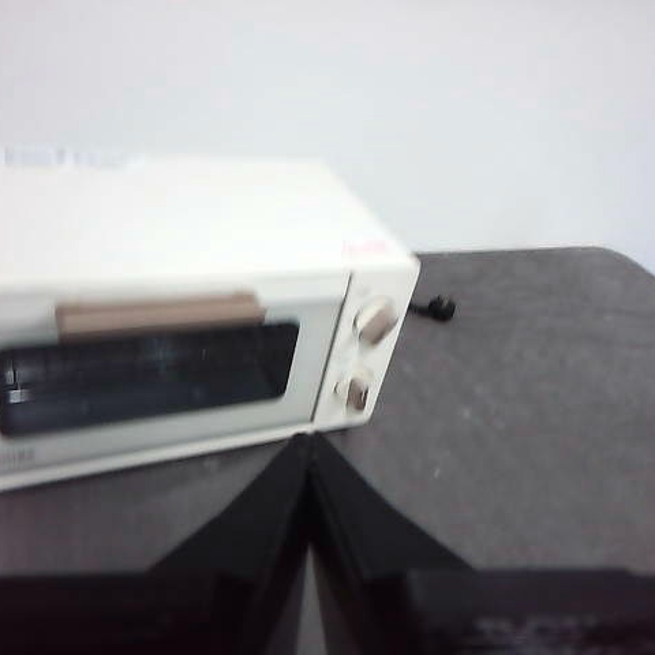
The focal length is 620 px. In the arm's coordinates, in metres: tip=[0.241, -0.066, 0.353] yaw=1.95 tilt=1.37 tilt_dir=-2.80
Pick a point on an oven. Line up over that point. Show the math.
Oven: at (149, 321)
Going straight down, the gripper lands: below the image
Offset right in the image: about -0.081 m
Offset up in the image: about 0.252 m
Image right, in the arm's axes = (cos(yaw), sin(yaw)) = (cos(1.95), sin(1.95)) = (-0.370, 0.929)
Image up, in the arm's axes = (-sin(yaw), cos(yaw)) = (-0.929, -0.370)
Move = offset right * image right + offset up * image up = -0.081 * (-0.370, 0.929) + 0.252 * (-0.929, -0.370) = (-0.204, -0.168) m
Goal = tip + move = (0.241, -0.066) + (-0.204, -0.168) = (0.037, -0.234) m
Length of the move = sqrt((-0.204)^2 + (-0.168)^2) = 0.264 m
Lined up already (within 0.02 m)? 0.264 >= 0.02, so no
